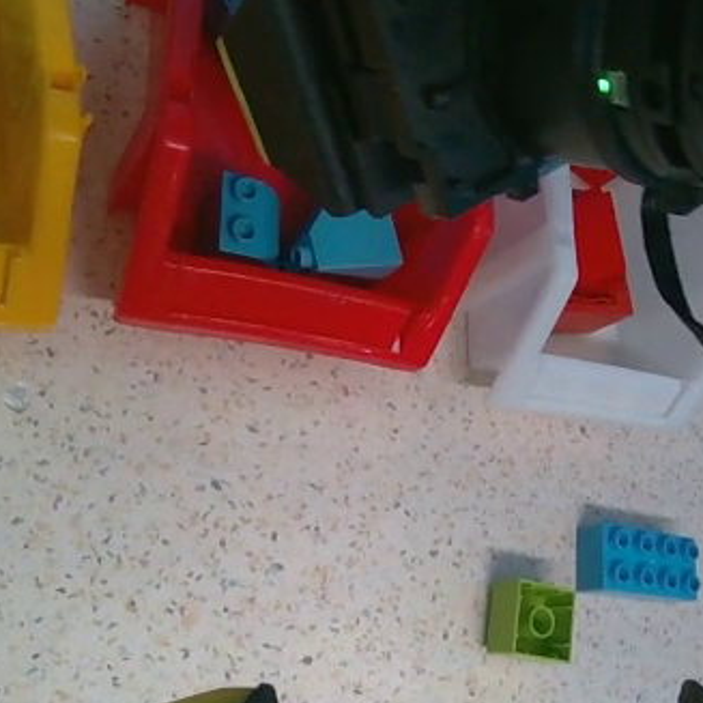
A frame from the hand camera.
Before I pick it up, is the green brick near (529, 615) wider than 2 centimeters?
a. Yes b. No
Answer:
a
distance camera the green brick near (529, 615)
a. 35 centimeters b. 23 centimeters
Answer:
a
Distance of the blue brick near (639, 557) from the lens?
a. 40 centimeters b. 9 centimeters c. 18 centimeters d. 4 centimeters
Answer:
a
